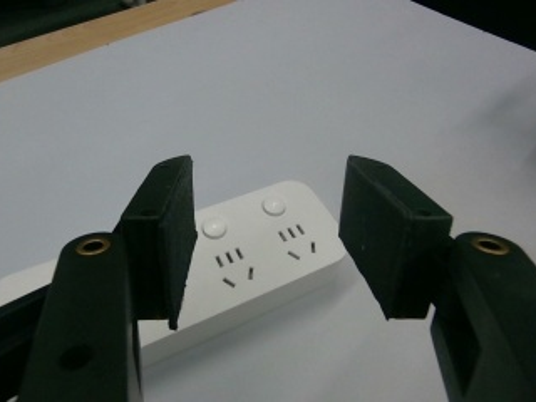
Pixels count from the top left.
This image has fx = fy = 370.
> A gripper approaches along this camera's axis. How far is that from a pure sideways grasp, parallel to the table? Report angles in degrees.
about 51 degrees
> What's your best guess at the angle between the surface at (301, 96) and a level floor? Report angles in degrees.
about 0 degrees
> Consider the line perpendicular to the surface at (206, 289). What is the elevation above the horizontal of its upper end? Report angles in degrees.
about 88 degrees
